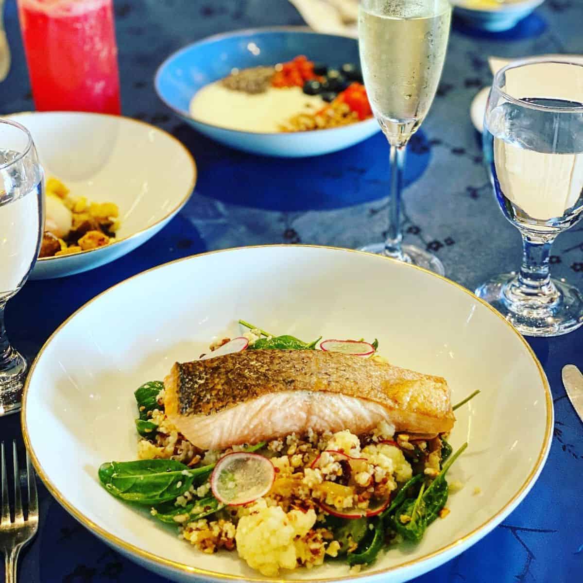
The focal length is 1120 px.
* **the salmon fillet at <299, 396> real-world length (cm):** 14.2
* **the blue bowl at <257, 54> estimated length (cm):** 18.9
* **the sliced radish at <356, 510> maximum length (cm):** 3.0
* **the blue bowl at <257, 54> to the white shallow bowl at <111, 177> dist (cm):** 24.1
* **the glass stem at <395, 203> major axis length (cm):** 7.3
